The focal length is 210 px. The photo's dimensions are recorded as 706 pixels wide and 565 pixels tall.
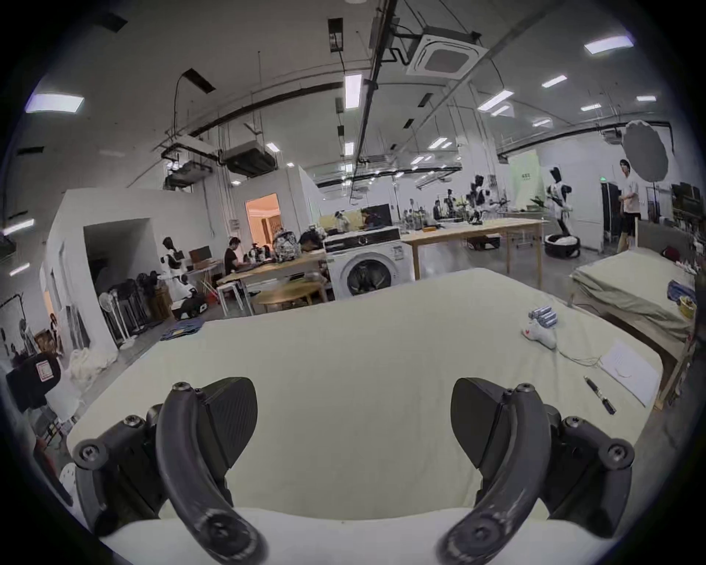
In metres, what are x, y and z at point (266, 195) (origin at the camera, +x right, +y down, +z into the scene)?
(-2.702, -2.749, 5.843)

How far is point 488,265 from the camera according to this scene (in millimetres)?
2981

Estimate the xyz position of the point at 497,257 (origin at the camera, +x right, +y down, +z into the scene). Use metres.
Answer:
(2.644, -0.458, 3.212)

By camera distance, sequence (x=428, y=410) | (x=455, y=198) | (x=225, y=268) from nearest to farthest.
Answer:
(x=428, y=410)
(x=225, y=268)
(x=455, y=198)

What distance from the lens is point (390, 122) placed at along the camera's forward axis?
6949 mm

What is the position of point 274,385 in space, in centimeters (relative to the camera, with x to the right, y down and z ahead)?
(-22.6, 29.4, 52.6)

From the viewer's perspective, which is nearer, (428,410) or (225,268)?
(428,410)

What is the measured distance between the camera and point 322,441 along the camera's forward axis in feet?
1.119

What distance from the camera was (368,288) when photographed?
1.688 meters

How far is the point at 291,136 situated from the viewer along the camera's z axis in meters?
6.805

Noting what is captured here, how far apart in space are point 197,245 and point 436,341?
642.5cm

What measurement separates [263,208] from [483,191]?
20.044 ft

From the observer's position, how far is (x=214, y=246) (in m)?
5.375

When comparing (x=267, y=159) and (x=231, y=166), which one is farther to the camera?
(x=267, y=159)

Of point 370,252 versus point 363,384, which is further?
point 370,252

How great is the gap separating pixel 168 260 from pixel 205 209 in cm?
319.1

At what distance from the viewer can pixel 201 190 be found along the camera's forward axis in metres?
4.880

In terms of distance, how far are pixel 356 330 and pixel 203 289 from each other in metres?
4.775

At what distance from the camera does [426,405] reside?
15.07 inches

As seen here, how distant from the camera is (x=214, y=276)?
4796mm

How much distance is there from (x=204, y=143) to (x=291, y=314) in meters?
4.615

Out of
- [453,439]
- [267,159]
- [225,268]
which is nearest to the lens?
[453,439]

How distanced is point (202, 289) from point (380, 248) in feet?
14.614
